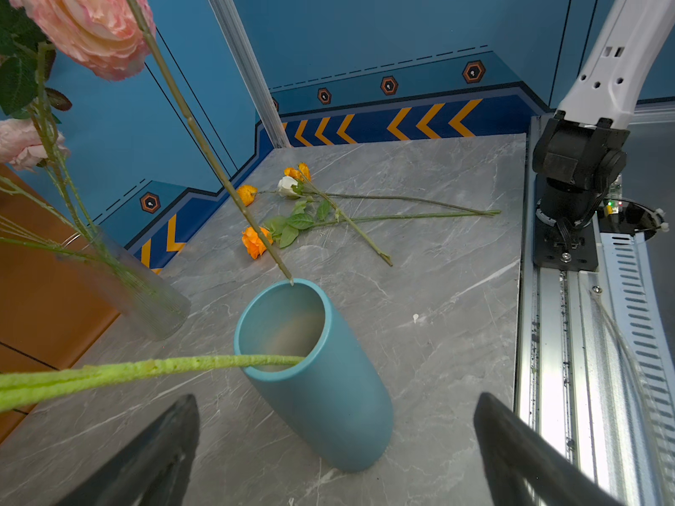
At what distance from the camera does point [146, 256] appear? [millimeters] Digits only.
670
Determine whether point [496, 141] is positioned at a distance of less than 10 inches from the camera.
no
